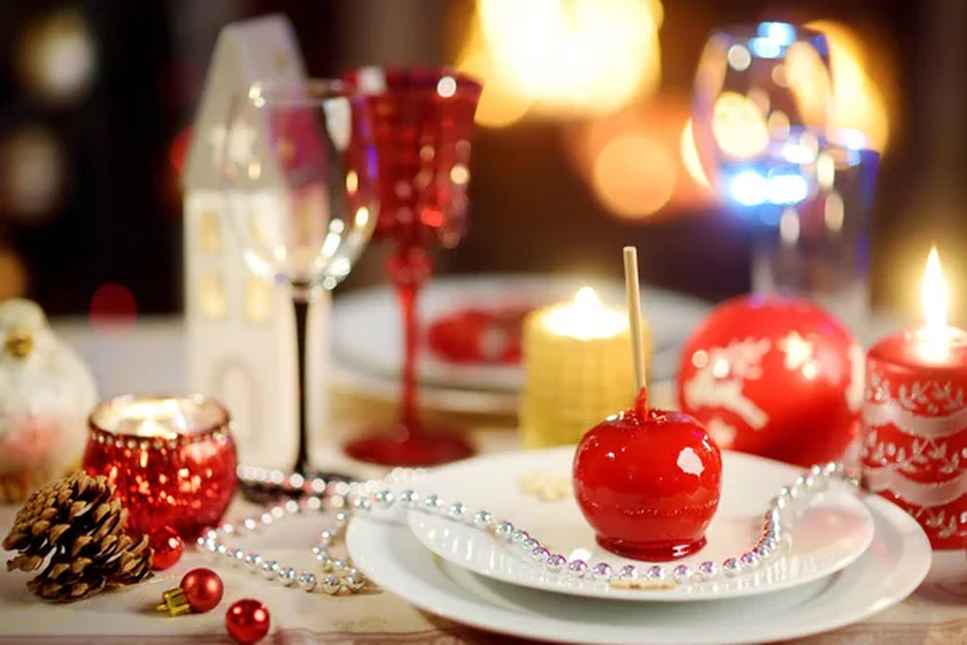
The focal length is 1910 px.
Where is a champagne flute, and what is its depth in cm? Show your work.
Location: (302, 197)
Opposite edges: (298, 84), (305, 474)
Span in the image = sqrt((305 - 298)^2 + (474 - 84)^2) = 390 px
Real span ≈ 20.5 cm
Depth = focal length * real span / span in the image = 1910 * 20.5 / 390 = 100.4 cm
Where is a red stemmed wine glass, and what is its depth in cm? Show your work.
Location: (416, 223)
Opposite edges: (410, 465), (423, 71)
Span in the image = sqrt((423 - 410)^2 + (465 - 71)^2) = 394 px
Real span ≈ 21.7 cm
Depth = focal length * real span / span in the image = 1910 * 21.7 / 394 = 105.2 cm
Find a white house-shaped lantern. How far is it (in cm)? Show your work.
Location: (223, 278)
Opposite edges: (226, 26), (258, 465)
Span in the image = sqrt((258 - 226)^2 + (465 - 26)^2) = 440 px
Real span ≈ 24.9 cm
Depth = focal length * real span / span in the image = 1910 * 24.9 / 440 = 108.1 cm
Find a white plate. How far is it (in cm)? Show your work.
Location: (574, 537)
Opposite edges: (410, 518), (871, 537)
Span in the image = sqrt((871 - 410)^2 + (537 - 518)^2) = 461 px
Real span ≈ 21.6 cm
Depth = focal length * real span / span in the image = 1910 * 21.6 / 461 = 89.5 cm
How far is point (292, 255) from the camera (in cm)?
101.6
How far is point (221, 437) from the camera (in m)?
0.937
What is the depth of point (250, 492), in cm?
101.4
